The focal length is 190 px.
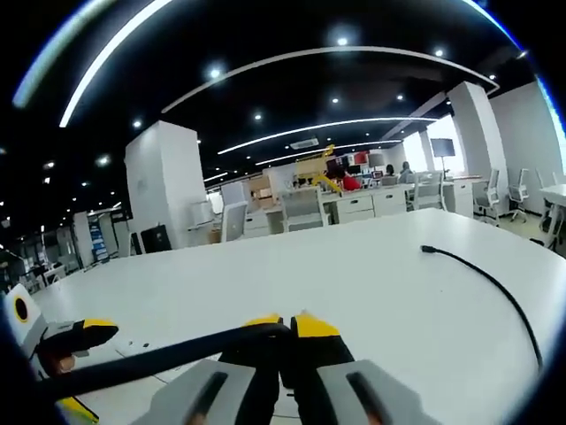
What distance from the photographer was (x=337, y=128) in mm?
4858

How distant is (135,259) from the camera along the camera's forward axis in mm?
787

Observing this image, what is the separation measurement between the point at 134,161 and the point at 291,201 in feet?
8.96

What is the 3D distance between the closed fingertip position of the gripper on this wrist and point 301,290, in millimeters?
161

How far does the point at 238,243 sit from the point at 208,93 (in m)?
3.02

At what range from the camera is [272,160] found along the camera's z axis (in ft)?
16.62

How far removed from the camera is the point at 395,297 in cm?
19.6

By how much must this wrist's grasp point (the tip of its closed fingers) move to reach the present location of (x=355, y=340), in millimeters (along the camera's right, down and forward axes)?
(59, 60, 24)

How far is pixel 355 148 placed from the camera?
520.4cm

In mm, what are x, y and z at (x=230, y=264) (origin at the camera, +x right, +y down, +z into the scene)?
(-146, 105, 475)

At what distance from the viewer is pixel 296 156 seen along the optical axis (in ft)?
16.55

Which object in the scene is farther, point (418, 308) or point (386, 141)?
point (386, 141)

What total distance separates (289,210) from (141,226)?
248.7 cm

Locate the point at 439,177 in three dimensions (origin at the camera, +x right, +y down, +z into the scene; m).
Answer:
(1.856, -0.567, 1.623)

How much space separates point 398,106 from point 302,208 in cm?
436.3

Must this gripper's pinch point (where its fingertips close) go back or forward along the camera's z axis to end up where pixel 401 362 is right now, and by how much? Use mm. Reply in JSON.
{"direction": "back", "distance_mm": 24}

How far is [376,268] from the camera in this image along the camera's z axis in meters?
0.29

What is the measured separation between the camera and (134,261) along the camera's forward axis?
2.410 ft

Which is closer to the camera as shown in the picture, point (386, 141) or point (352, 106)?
point (352, 106)

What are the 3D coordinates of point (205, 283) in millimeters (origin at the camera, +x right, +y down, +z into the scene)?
(-174, 129, 368)

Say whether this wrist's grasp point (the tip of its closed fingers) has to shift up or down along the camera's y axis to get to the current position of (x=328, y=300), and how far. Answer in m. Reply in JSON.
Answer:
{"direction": "down", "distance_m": 0.048}

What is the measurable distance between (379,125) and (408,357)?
6153mm

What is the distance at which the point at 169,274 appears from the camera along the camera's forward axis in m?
0.47

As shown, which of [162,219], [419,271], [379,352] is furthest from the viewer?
[162,219]

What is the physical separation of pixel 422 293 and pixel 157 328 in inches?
15.11

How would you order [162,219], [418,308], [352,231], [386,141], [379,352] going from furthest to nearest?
1. [386,141]
2. [162,219]
3. [352,231]
4. [418,308]
5. [379,352]

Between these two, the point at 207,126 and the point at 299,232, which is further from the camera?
the point at 207,126
